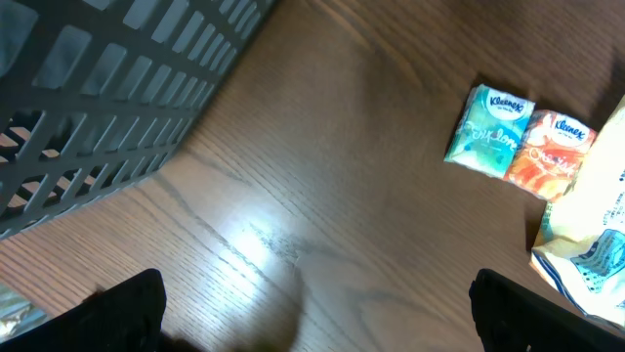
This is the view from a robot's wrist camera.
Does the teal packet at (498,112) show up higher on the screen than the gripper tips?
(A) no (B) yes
B
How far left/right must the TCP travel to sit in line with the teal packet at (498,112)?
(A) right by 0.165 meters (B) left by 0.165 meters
A
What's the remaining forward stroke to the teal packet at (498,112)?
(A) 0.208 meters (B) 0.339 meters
A
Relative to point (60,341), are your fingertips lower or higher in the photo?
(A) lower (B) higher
B
